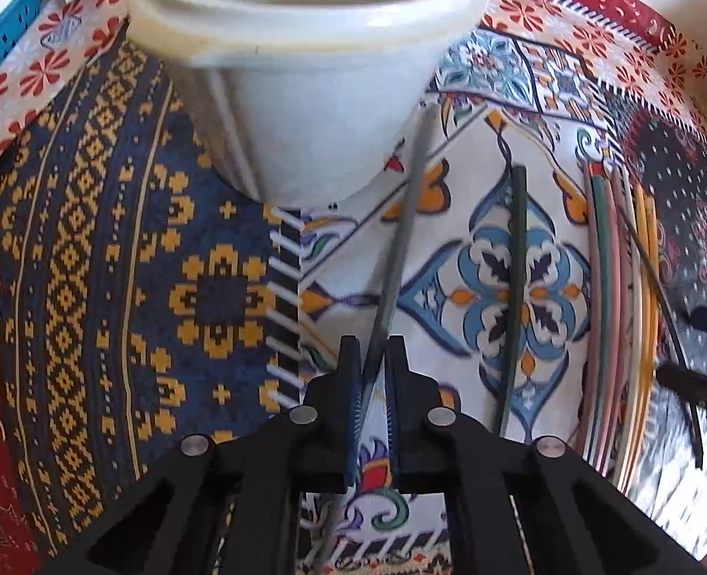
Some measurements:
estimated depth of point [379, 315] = 134 mm
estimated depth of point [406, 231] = 141 mm
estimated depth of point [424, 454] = 73 mm
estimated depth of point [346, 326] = 132 mm
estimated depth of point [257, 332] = 127 mm
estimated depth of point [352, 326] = 133 mm
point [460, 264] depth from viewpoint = 143 mm
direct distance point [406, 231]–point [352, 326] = 44 mm
